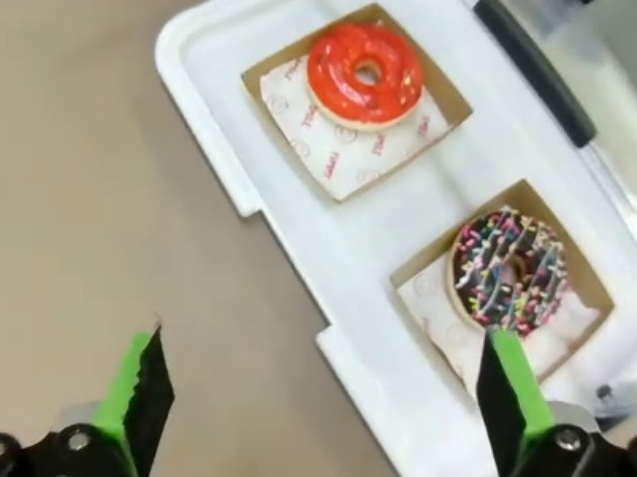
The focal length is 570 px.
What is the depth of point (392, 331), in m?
0.41
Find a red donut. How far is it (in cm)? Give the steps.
Pixel: (347, 54)
Edge pixels: (308, 76), (422, 76)
Size in pixels = 422 - 308 = 114 px
Physical size ≈ 9.1 cm
Depth = focal length · physical size / size in pixels = 570 · 9.1 / 114 = 45.5 cm
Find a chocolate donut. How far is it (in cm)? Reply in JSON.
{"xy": [506, 260], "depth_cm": 39.8}
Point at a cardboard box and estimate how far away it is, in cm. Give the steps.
Pixel: (442, 92)
Edge pixels: (311, 34), (404, 164)
Size in pixels = √((404 - 311)² + (164 - 34)²) = 160 px
Physical size ≈ 13.0 cm
Depth = focal length · physical size / size in pixels = 570 · 13.0 / 160 = 46.3 cm
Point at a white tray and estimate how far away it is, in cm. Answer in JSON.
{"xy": [344, 248], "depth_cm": 42.5}
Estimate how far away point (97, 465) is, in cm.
8.5
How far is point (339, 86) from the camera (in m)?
0.44
